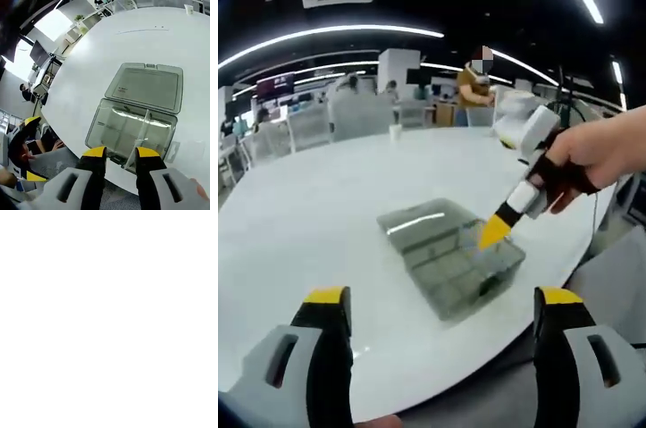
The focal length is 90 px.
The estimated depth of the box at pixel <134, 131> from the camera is 18.9 centimetres.
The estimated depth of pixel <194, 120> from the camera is 11.9 centimetres.
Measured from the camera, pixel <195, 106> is 12.5 centimetres away.
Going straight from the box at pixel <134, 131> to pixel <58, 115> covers 35.9 centimetres.
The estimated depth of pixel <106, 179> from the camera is 18.1 centimetres.
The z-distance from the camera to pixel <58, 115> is 40.2 centimetres.
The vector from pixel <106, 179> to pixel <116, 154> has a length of 8.1 centimetres.
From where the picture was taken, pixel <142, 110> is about 17.6 centimetres away.
